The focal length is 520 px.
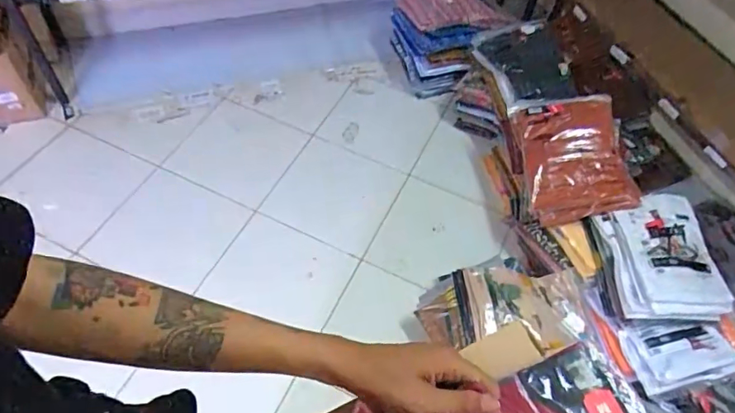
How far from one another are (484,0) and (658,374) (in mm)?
1502

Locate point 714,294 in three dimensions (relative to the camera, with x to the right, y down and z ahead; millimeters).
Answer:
(909, 230, 1349)

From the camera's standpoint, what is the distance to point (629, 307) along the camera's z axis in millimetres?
1325

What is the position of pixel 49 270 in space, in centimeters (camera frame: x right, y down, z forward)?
(-23.0, 4.6, 37.3)

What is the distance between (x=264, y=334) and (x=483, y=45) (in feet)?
5.50

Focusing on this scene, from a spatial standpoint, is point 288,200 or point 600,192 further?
point 288,200

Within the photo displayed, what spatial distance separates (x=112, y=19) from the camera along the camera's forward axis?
227.1 centimetres

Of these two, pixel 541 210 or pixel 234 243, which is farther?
pixel 234 243

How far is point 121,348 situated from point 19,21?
1.89m

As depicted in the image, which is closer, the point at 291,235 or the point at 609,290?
the point at 609,290

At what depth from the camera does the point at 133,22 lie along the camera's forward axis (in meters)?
2.29

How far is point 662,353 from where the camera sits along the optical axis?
1.32m

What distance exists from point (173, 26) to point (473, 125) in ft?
4.70

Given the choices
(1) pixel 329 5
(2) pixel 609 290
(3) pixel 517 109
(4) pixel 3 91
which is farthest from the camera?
(1) pixel 329 5

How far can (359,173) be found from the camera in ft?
6.22

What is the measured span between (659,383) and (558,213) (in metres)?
0.51

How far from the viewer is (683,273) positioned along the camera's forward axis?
4.433 feet

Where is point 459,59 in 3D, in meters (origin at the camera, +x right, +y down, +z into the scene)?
(0.338, -0.541, 1.890)

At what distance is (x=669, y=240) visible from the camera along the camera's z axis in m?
1.41

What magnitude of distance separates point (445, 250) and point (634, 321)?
0.57 metres

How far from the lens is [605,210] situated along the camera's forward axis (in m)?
1.45

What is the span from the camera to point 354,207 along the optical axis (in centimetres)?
180.3

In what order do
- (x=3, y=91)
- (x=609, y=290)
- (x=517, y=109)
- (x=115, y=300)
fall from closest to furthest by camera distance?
(x=115, y=300) < (x=609, y=290) < (x=517, y=109) < (x=3, y=91)
